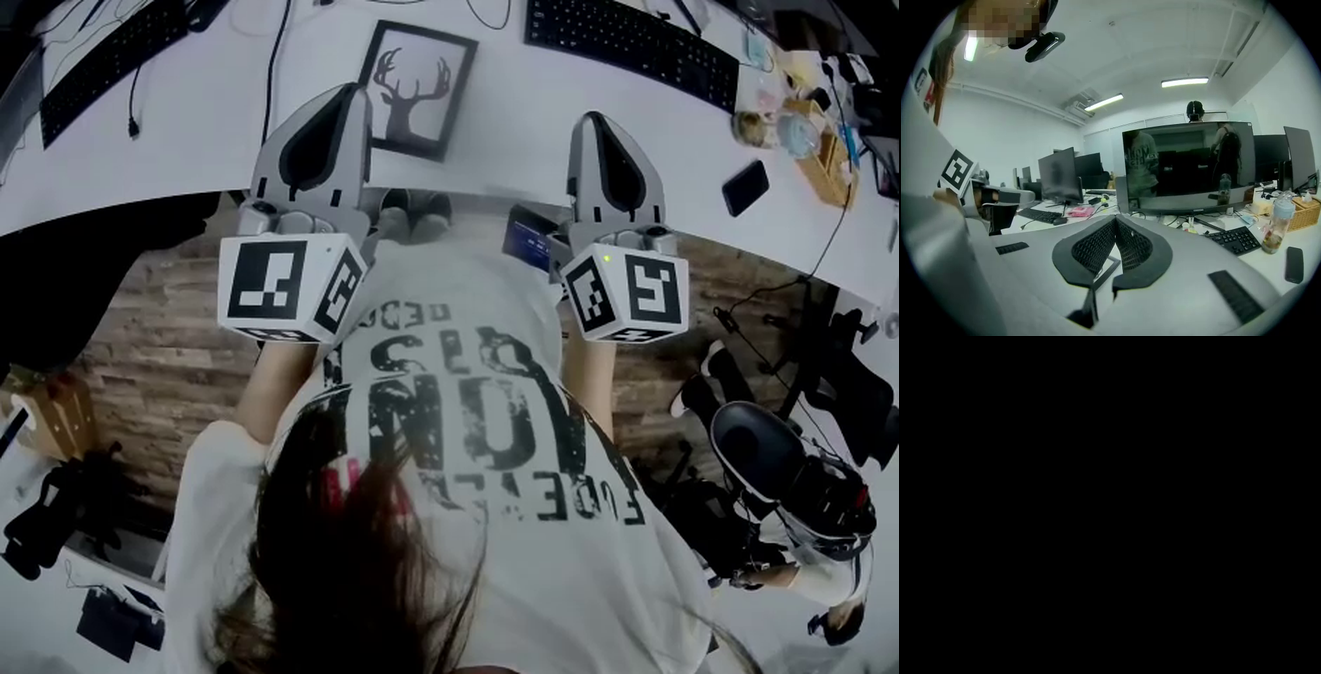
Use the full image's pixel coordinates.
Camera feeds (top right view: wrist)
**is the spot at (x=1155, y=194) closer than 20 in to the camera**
Yes.

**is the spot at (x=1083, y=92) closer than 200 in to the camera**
Yes.

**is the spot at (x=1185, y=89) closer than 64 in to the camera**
No.

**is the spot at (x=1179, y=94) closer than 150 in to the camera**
Yes.

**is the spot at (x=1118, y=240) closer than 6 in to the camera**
Yes.

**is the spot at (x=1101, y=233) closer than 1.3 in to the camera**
No.

